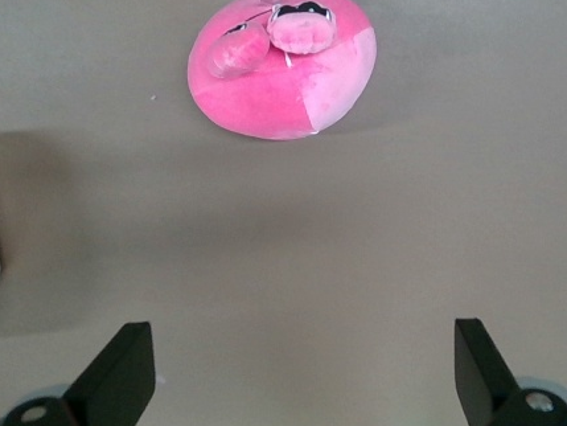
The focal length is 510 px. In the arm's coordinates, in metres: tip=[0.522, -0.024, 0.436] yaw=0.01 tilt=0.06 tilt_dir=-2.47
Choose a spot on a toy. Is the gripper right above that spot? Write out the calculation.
Toy: at (280, 62)
Going straight down, the gripper lands at: (343, 137)
Error right in the image ≈ -0.048 m
Error up in the image ≈ 0.086 m
Image right, in the arm's axes = (cos(yaw), sin(yaw)) = (cos(0.01), sin(0.01)) = (1.000, 0.010)
Image up, in the arm's axes = (-sin(yaw), cos(yaw)) = (-0.010, 1.000)
Move = error right × image right + error up × image up = -0.048 × (1.000, 0.010) + 0.086 × (-0.010, 1.000) = (-0.049, 0.086) m
Goal = tip + move = (0.522, -0.024) + (-0.049, 0.086) = (0.473, 0.062) m
Length of the move = √((-0.049)² + 0.086²) = 0.099 m
Lined up (within 0.02 m)? 0.099 ≥ 0.02, so no
